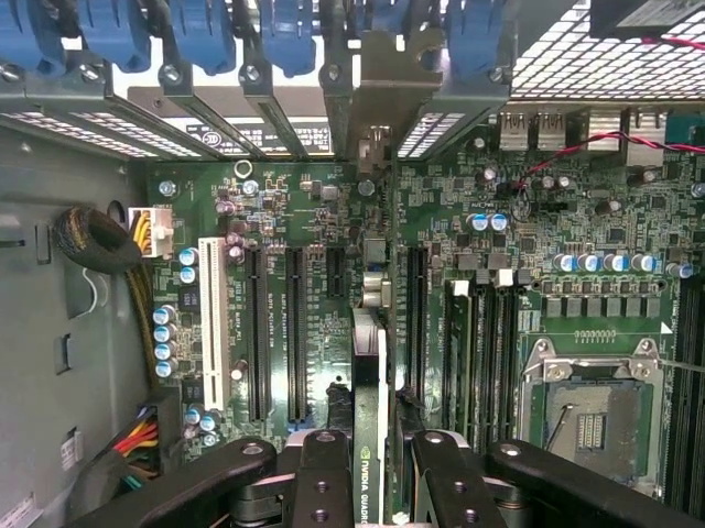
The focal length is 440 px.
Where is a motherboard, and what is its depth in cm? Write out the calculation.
Pixel: (522, 301)
Opposite edges: (159, 350), (682, 314)
Size in the image = √((682 − 159)² + (350 − 314)²) = 524 px
Real size ≈ 27.2 cm
Distance from the camera = focal length × real size / size in the image = 440 × 27.2 / 524 = 22.8 cm
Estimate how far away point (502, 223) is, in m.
0.213
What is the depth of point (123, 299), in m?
0.210
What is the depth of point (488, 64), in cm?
10.1
